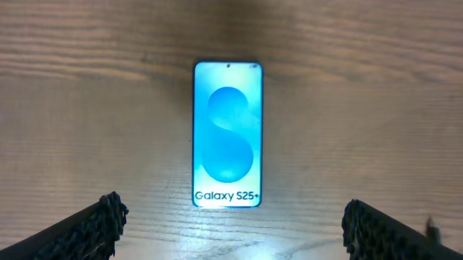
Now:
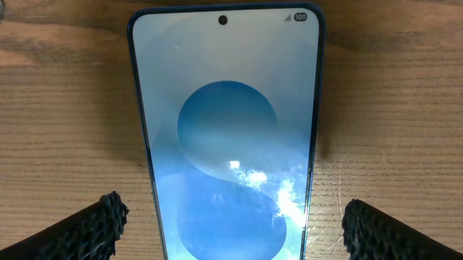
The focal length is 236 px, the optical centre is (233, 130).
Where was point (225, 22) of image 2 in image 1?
[229, 67]
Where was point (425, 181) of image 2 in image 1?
[312, 136]
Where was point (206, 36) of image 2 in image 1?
[222, 71]
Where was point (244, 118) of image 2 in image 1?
[234, 101]
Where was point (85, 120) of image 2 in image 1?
[165, 103]
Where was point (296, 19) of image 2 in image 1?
[253, 67]
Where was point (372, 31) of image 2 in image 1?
[281, 74]
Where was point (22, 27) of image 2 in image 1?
[149, 65]
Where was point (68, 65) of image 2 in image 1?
[163, 80]
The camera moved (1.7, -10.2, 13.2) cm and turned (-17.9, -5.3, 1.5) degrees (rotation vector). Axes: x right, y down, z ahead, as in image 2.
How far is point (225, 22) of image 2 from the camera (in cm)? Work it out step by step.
In image 1: (229, 67)
Lens distortion: small
Without the rotation = (229, 67) rotated by (17.9, 5.3, -1.5) degrees = (249, -23)
Shift in y = -23 - 22 = -45 px
Pixels from centre = -23 - 130 = -153 px
Depth = (focal length · move down - pixels from centre · move ahead) / shift = (236 · (-10.2) - (-153) · 13.2) / (-45) = (-2407.2 - (-2019.6)) / (-45) = -387.6 / (-45) = 8.6 cm
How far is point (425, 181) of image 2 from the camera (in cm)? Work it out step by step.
In image 1: (312, 136)
Lens distortion: small
Without the rotation = (312, 136) rotated by (17.9, 5.3, -1.5) degrees = (341, 56)
Shift in y = 56 - 181 = -125 px
Pixels from centre = 56 - 130 = -74 px
Depth = (focal length · move down - pixels from centre · move ahead) / shift = (236 · (-10.2) - (-74) · 13.2) / (-125) = (-2407.2 - (-976.8)) / (-125) = -1430.4 / (-125) = 11.4 cm
